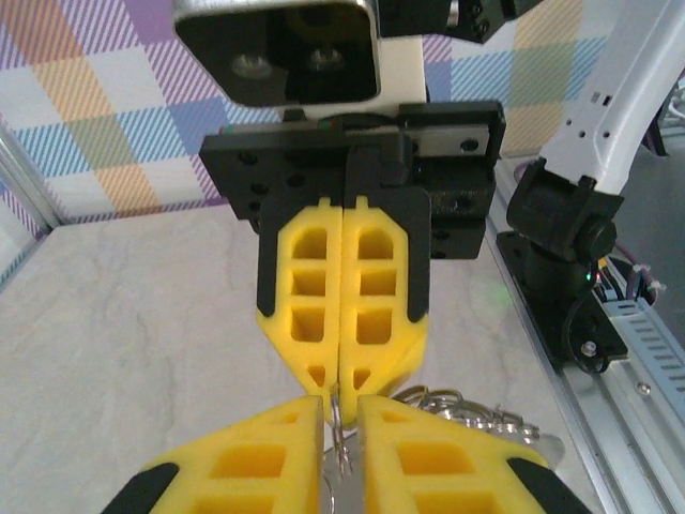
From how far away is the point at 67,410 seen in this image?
1.459 ft

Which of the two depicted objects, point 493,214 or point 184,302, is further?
point 493,214

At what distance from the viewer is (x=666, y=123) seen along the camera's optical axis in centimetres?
68.4

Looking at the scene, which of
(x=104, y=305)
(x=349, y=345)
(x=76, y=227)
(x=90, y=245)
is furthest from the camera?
(x=76, y=227)

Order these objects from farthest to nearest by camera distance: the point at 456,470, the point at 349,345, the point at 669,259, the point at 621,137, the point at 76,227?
the point at 76,227, the point at 669,259, the point at 621,137, the point at 349,345, the point at 456,470

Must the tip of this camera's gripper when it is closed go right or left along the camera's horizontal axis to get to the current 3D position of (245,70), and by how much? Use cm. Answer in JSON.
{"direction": "left", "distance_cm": 2.2}

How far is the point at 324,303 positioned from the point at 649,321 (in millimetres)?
440

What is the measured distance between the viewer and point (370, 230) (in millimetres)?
123

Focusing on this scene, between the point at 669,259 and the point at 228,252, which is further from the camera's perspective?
the point at 228,252

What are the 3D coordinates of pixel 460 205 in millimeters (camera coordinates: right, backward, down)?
(46, -156, -20)

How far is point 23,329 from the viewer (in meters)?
0.553

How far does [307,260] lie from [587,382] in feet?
1.213

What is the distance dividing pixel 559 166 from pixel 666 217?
0.273m

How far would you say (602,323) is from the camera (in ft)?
1.354

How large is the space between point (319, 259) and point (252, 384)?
349mm

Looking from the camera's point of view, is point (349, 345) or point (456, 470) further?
point (349, 345)

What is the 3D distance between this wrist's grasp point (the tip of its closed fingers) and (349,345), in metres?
0.026

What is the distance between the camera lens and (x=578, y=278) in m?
0.413

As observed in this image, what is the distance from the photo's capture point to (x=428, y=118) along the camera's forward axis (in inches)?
5.37

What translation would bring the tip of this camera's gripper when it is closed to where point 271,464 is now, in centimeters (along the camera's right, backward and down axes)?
(-1.2, 2.2, 0.0)

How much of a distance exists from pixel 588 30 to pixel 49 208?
3.007ft

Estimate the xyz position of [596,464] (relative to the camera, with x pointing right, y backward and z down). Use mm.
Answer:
(207, -331, 164)

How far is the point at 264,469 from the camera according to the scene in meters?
0.071

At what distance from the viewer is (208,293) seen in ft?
1.807

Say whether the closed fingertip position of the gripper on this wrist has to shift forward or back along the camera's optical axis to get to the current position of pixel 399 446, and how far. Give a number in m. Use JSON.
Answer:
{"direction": "back", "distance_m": 0.024}

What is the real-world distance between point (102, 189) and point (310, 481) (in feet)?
2.696

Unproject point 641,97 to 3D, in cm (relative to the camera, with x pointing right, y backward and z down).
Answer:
(23.6, -32.2, -12.4)
